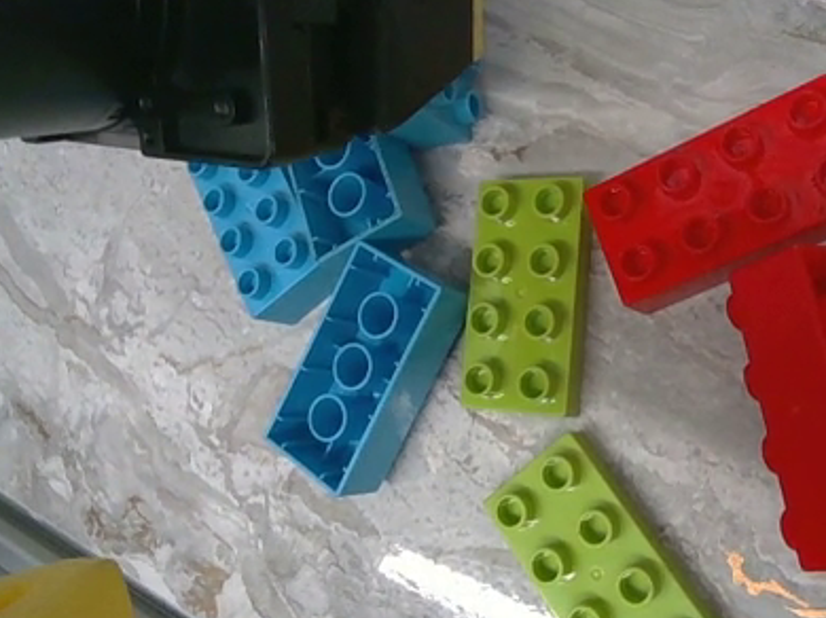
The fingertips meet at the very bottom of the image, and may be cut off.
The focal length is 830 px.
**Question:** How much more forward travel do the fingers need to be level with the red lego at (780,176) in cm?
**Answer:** 10.9 cm

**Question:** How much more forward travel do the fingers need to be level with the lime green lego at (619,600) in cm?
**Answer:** 7.4 cm

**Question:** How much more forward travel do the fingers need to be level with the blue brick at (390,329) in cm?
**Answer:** 12.8 cm

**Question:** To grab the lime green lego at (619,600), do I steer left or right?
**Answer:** right

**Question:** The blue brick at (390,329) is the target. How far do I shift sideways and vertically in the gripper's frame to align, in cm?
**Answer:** left by 3.0 cm, down by 3.6 cm

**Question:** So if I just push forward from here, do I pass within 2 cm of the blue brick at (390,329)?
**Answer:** nope

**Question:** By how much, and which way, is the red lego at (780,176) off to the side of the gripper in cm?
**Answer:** right by 6.3 cm

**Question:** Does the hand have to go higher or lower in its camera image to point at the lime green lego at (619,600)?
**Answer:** down

